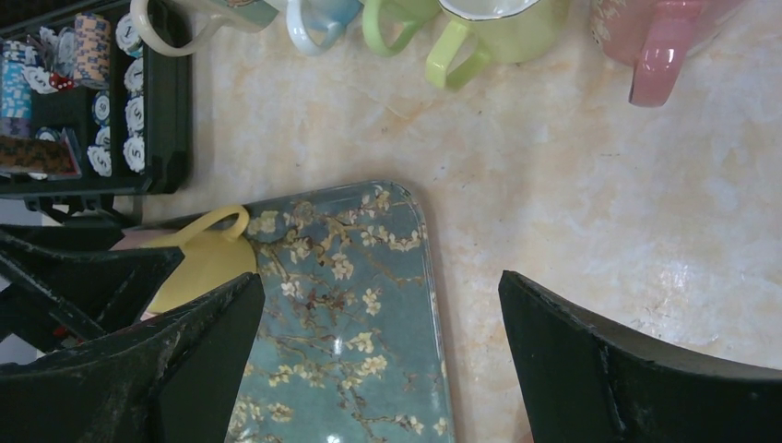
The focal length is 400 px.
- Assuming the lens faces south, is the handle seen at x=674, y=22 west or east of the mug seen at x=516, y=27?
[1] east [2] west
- 2
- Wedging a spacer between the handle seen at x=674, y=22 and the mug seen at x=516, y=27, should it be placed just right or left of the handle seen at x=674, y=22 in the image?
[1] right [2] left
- 2
